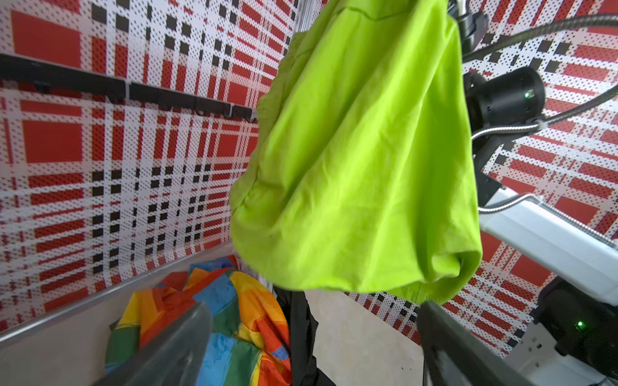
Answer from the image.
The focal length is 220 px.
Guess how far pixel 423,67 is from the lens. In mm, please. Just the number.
122
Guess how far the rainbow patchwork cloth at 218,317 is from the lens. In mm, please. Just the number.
427
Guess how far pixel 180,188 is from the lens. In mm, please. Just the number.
618
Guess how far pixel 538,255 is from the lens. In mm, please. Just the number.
254
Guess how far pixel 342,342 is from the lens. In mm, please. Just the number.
578
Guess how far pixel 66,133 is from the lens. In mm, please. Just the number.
385
